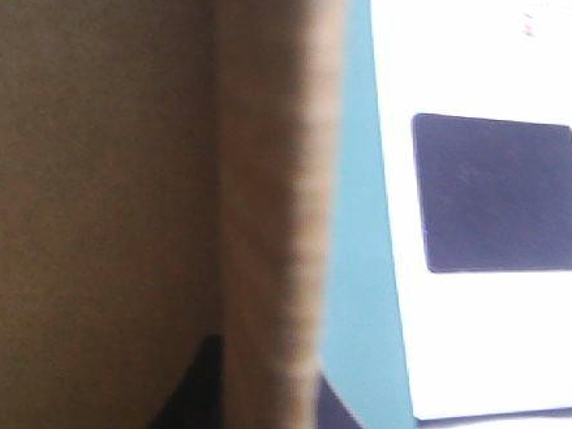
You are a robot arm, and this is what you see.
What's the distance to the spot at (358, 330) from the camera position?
It's 0.460 m away.
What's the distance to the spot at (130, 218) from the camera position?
It's 0.175 m away.
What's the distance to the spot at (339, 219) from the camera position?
It's 0.477 m away.
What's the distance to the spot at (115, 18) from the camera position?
It's 0.168 m away.
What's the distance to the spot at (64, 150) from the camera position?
It's 0.170 m away.
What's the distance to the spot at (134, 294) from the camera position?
It's 0.178 m away.
